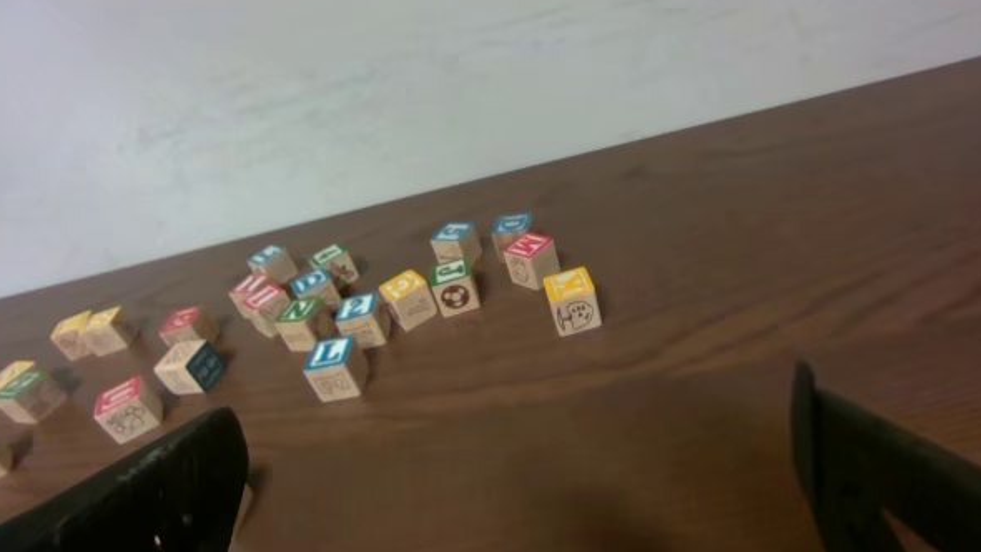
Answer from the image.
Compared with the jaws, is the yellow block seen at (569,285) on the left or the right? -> right
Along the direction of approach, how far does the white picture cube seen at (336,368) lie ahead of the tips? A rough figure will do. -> 9 inches or so.
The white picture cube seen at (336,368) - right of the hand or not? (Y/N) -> N
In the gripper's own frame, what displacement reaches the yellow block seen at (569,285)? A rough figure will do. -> Measured from the fingertips in gripper coordinates, the yellow block seen at (569,285) lies 2 inches to the right, 4 inches down and 10 inches forward.
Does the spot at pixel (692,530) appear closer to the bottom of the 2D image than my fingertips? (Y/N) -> Y.
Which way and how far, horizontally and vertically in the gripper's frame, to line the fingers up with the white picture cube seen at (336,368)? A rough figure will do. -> Move the gripper 4 inches to the left and 6 inches down.
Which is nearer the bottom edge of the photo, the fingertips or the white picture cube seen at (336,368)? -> The fingertips are closer to the bottom edge than the white picture cube seen at (336,368).
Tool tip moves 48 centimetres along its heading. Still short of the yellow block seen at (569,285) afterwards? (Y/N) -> N
